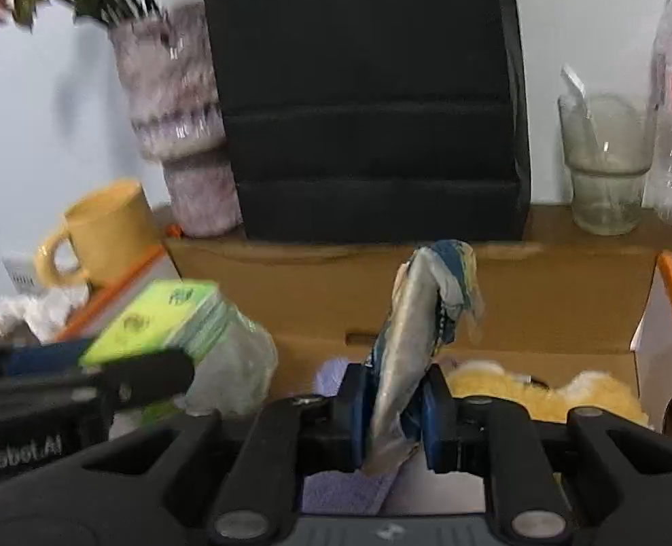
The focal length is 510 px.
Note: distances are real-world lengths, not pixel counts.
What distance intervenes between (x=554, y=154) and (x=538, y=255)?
0.23m

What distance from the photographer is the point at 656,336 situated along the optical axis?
0.718 ft

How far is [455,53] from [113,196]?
39.1 centimetres

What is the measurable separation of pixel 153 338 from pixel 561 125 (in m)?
0.37

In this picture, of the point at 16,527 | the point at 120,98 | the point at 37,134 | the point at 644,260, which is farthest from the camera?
the point at 37,134

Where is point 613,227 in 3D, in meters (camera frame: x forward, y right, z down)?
(0.384, 0.236, -0.038)

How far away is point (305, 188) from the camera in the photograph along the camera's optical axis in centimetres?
43.6

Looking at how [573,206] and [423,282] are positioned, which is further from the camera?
[573,206]

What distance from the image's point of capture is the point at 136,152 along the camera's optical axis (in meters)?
0.69

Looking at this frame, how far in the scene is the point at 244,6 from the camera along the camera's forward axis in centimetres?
37.3

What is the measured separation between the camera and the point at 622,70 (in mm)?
368

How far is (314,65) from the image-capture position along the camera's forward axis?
0.38m

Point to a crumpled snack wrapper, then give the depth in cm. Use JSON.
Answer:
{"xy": [426, 331], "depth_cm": 11.7}

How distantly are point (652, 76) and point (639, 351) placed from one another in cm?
26.4

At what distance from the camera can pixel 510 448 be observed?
76 millimetres

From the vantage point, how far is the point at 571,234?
15.91 inches

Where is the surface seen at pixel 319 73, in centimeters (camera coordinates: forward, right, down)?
(37.8, -1.5, -15.7)

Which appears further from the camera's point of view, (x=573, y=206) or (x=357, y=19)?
(x=573, y=206)
